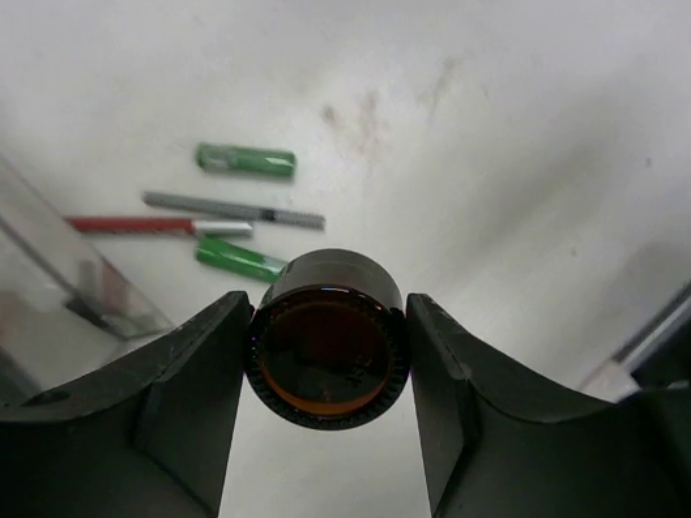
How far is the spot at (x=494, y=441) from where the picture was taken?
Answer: 6.1 centimetres
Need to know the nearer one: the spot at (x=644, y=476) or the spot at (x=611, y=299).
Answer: The spot at (x=644, y=476)
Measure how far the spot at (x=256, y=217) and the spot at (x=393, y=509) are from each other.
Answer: 23.1 centimetres
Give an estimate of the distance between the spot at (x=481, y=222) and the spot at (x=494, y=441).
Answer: 33.2 centimetres
